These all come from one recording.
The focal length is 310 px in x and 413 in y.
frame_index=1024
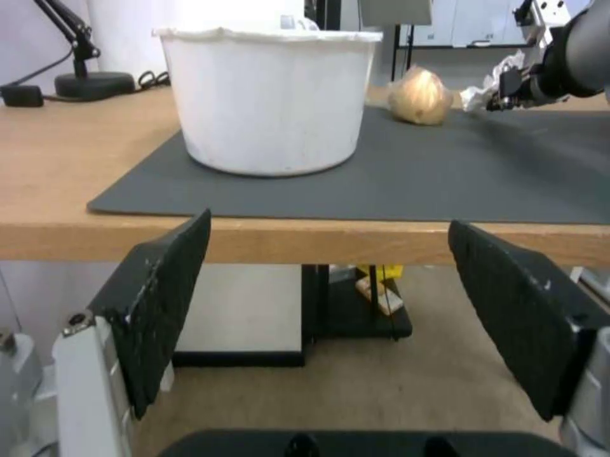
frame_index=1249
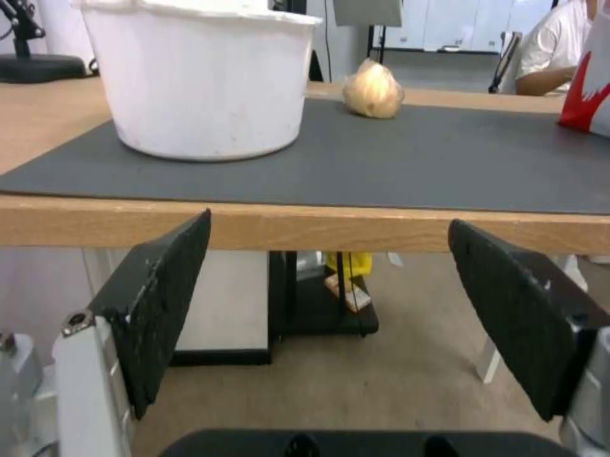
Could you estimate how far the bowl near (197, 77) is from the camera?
Around 25.3 cm
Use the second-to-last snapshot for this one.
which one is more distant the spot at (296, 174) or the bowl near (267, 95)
The spot at (296, 174)
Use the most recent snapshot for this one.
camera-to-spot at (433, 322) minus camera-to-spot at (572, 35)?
Around -41.3 cm
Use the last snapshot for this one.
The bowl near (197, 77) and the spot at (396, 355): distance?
Around 114.9 cm
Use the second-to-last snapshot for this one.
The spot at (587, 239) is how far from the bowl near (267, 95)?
Around 27.7 cm
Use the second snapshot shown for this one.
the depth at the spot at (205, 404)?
Around 101.0 cm
